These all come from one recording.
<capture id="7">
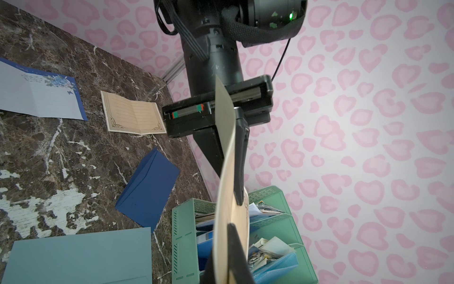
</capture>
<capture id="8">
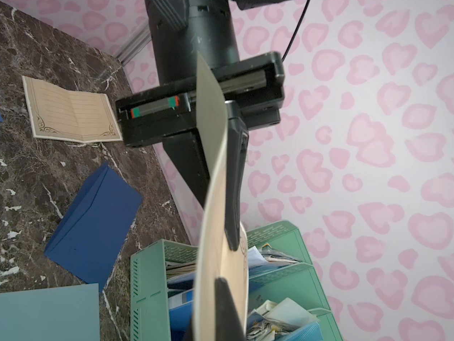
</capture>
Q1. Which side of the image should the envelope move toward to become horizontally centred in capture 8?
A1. right

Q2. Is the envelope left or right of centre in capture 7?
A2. left

